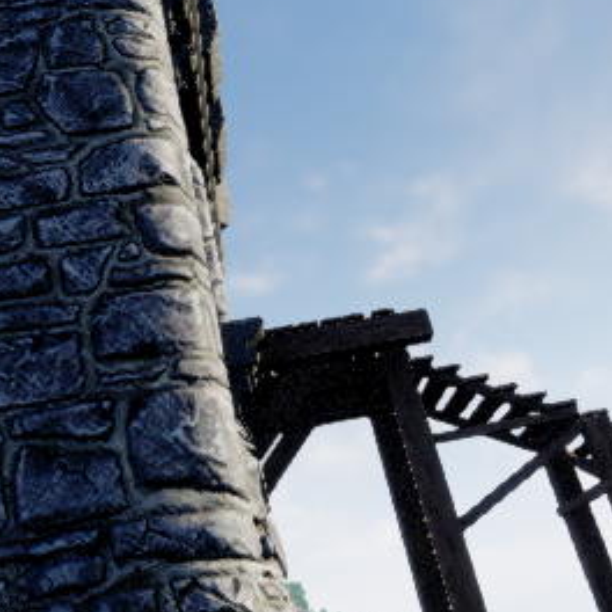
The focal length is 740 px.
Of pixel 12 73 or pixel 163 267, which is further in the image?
pixel 12 73

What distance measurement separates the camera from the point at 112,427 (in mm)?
5012

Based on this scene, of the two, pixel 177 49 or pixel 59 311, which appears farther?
pixel 177 49

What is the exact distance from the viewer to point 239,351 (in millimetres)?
8203

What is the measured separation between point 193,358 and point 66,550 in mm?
1509

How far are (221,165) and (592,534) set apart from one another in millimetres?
9461

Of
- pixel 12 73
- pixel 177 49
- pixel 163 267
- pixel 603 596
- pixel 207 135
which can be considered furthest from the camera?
pixel 207 135

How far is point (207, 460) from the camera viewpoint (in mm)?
5025

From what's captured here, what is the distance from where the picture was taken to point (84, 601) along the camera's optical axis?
4.54m

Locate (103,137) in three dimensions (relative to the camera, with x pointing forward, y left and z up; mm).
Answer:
(6062, 1723, 1426)

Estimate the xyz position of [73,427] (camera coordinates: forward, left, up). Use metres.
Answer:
(5.00, 1.60, -0.81)

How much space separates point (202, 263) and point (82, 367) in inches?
52.2

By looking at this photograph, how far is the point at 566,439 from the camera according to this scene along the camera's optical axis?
983 cm

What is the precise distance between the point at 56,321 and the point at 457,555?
19.3 ft

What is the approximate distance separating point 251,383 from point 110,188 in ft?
10.3

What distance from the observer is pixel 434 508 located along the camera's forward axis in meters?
9.30

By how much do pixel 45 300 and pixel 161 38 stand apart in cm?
302

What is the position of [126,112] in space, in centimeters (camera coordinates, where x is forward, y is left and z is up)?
(619, 156, 168)

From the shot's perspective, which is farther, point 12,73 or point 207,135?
point 207,135

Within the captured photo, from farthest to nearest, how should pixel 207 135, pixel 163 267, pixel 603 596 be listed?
pixel 207 135 → pixel 603 596 → pixel 163 267

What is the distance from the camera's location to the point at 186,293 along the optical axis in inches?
219

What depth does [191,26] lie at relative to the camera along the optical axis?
32.9ft

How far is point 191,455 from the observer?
16.4ft
